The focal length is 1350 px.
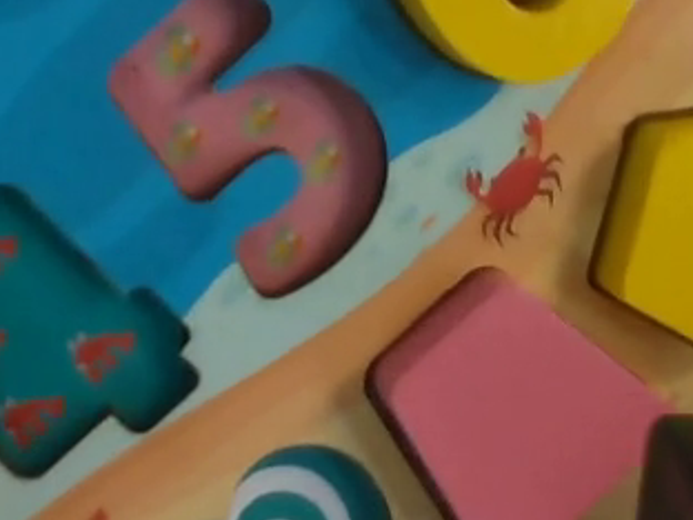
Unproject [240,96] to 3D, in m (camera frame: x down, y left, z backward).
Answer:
(-0.021, 0.013, -0.172)

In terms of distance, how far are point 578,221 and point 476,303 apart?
0.019 m

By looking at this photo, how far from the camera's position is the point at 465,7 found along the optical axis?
16.8cm

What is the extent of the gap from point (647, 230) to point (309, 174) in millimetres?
45

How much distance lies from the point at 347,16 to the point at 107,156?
1.39 inches

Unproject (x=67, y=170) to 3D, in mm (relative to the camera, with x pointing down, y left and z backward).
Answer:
(-11, 35, -169)

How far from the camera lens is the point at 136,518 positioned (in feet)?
0.598

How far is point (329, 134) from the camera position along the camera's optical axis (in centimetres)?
17.5

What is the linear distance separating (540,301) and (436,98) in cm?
3.1

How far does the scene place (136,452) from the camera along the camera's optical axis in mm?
180

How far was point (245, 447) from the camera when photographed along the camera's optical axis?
0.600 ft

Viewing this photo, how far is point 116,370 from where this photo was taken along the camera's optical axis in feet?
0.580

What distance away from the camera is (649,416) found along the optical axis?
0.187 m

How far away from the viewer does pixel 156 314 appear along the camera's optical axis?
176 millimetres

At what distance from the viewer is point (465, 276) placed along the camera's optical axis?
0.183m

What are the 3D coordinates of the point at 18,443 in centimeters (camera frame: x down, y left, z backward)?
(2.4, 4.3, -17.7)

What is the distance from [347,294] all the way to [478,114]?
0.029 metres
